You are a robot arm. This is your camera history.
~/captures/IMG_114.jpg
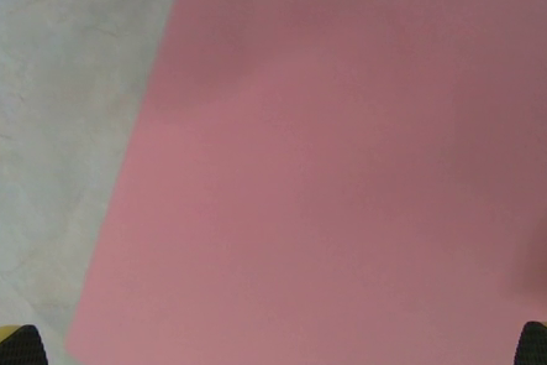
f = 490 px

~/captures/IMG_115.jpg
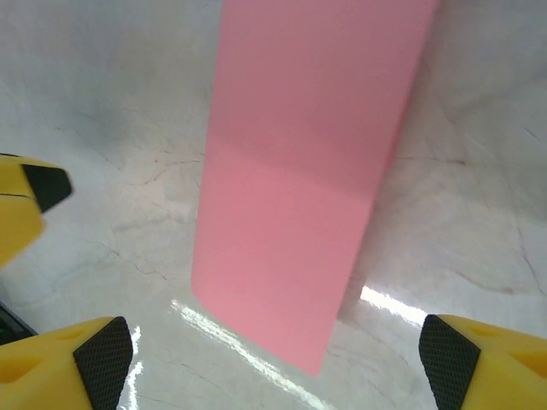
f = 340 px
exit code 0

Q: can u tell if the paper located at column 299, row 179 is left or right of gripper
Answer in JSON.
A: {"value": "right"}
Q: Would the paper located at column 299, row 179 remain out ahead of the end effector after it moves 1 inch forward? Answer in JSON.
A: {"value": true}
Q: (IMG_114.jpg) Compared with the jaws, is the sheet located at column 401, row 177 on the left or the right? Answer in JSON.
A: {"value": "right"}
